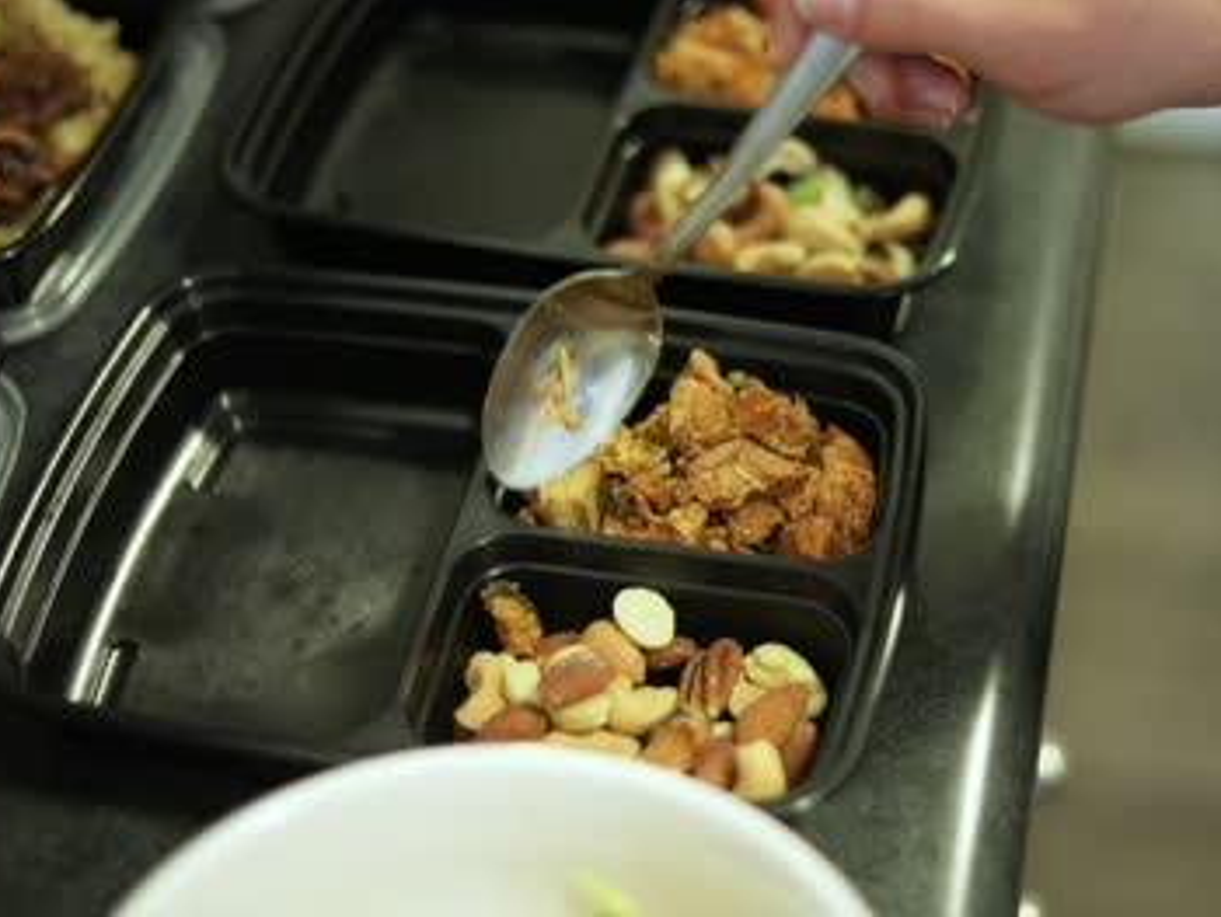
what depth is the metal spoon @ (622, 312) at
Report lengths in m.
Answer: That's 0.678 meters.
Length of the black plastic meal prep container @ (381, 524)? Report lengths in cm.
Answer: It's about 22.0 centimeters long.
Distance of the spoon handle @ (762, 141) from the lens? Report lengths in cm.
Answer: Estimated at 63.2 centimeters.
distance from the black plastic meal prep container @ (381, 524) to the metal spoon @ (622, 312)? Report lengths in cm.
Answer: About 8.0 centimeters apart.
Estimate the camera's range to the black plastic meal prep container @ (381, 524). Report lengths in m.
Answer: It's 0.682 meters away.
